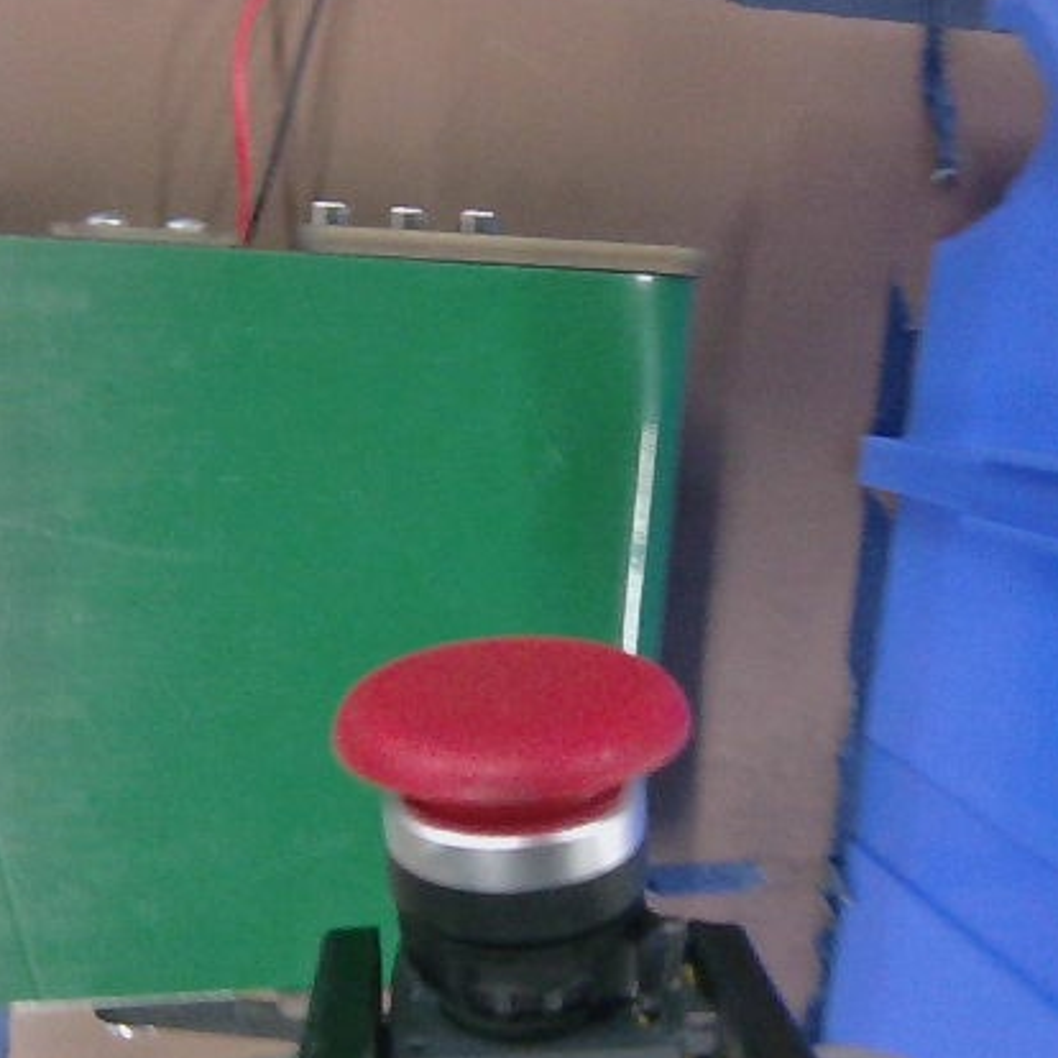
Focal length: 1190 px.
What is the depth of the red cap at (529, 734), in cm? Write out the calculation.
True size ≈ 4.0 cm
Edges: (336, 734), (688, 734)
Size in the image = 688 - 336 = 352 px
Depth = focal length · true size / size in the image = 1190 · 4.0 / 352 = 13.5 cm
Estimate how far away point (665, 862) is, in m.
0.34
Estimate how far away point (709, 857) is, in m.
0.34
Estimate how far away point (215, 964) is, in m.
0.25
